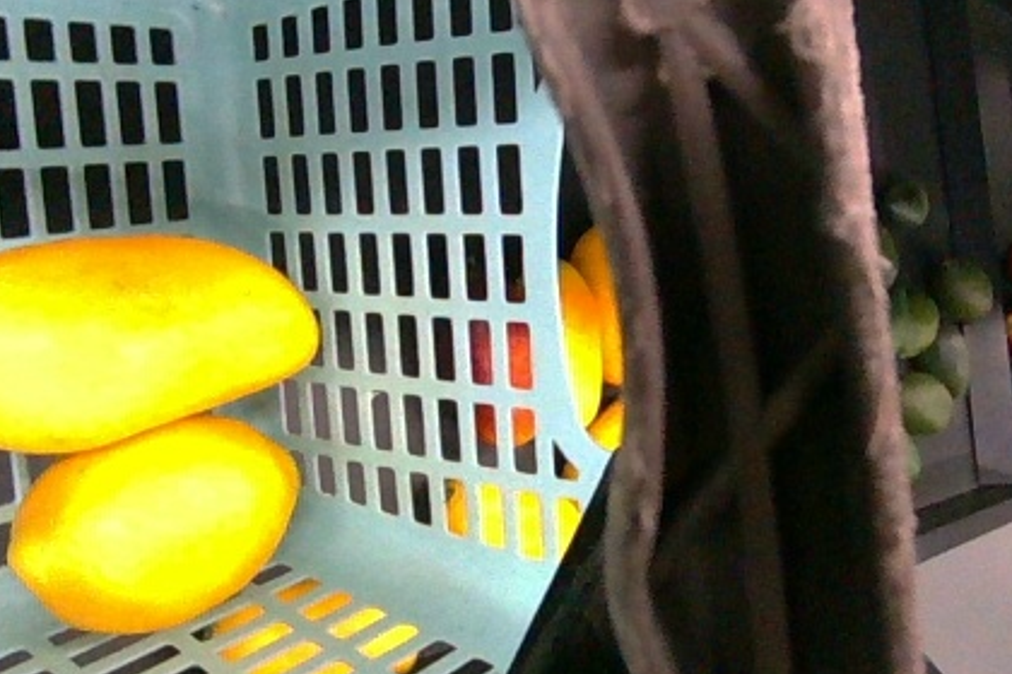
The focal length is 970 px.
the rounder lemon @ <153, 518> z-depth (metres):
0.28
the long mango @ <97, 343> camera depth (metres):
0.26
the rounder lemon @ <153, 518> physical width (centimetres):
6
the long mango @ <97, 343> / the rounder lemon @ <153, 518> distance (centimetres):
6
